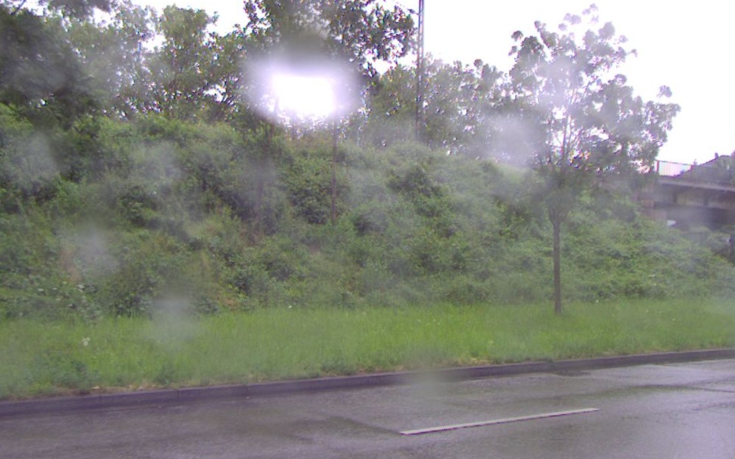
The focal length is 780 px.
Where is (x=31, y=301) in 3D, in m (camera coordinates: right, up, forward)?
(-6.71, -1.38, 14.77)

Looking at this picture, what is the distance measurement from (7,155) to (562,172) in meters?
14.7

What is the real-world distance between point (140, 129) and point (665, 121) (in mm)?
15475

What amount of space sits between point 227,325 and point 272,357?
113 inches

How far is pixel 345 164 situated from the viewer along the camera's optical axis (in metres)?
29.2

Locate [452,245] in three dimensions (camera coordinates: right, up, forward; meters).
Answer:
(2.53, -0.48, 24.44)

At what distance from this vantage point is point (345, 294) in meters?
19.1

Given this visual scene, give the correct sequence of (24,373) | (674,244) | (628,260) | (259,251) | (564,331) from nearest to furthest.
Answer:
1. (24,373)
2. (564,331)
3. (259,251)
4. (628,260)
5. (674,244)

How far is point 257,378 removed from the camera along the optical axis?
10.5 metres

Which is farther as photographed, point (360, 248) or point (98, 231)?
point (360, 248)

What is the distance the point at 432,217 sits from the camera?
27.7m

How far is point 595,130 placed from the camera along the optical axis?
18.7m

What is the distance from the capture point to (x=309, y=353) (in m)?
11.7

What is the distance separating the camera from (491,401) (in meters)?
13.4

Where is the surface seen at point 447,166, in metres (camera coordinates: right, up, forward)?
(3.22, 2.50, 33.02)

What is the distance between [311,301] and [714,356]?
345 inches

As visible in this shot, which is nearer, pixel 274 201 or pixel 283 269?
pixel 283 269

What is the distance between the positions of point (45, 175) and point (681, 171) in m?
40.5

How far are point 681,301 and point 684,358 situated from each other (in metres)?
8.41

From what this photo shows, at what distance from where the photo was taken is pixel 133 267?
58.7 feet

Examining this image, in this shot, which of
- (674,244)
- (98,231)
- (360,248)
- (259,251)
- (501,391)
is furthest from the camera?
(674,244)

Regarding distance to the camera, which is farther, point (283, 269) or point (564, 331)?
point (283, 269)

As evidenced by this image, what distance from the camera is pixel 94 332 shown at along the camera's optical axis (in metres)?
12.5
